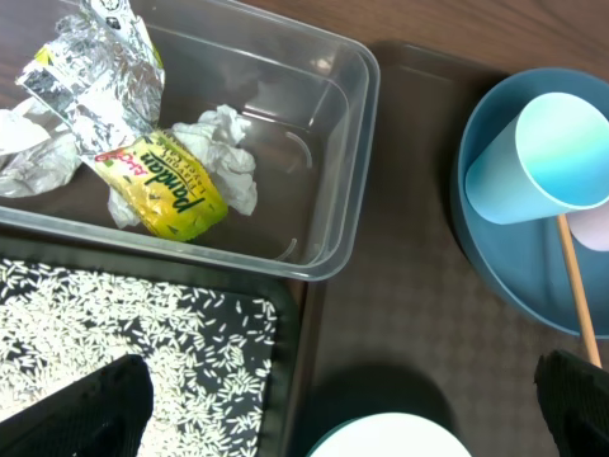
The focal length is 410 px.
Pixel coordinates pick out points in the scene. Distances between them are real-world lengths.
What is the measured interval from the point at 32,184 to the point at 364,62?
204 mm

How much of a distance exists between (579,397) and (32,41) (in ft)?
1.170

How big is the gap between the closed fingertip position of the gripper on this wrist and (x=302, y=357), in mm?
175

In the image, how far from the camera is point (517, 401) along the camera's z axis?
0.933ft

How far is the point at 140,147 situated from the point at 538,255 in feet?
0.965

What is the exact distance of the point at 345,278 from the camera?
0.286 meters

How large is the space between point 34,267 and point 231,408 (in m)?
0.145

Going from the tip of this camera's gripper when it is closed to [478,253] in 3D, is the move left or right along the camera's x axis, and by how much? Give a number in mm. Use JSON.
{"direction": "right", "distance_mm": 104}

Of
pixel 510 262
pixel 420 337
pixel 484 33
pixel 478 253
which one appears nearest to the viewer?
pixel 478 253

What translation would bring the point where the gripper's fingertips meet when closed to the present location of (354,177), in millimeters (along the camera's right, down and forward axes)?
(17, -59, 108)

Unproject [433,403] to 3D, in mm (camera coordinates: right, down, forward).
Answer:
(89, 120, 276)

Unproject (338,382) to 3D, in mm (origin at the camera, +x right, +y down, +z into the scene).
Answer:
(23, 101, 269)

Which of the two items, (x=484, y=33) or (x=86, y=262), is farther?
(x=484, y=33)

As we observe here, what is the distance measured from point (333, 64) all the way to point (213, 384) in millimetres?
204

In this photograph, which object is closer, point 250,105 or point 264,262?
point 264,262

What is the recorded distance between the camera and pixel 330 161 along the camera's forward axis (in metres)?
0.269

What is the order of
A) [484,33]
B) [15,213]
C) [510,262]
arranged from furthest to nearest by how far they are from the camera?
1. [484,33]
2. [510,262]
3. [15,213]

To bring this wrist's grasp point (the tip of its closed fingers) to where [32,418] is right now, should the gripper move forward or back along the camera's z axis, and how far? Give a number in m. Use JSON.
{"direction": "back", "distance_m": 0.027}

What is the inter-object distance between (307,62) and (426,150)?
0.422 feet

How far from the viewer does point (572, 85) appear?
30.0 cm

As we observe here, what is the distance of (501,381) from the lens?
0.940ft

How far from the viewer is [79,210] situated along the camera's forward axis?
10.68 inches

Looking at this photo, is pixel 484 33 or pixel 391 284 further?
pixel 484 33

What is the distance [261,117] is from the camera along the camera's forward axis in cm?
30.1

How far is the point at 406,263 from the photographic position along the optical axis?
0.295 m

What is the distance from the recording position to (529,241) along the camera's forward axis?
0.312 meters

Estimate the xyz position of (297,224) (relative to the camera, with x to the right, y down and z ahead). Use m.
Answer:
(-0.004, -0.003, 0.290)
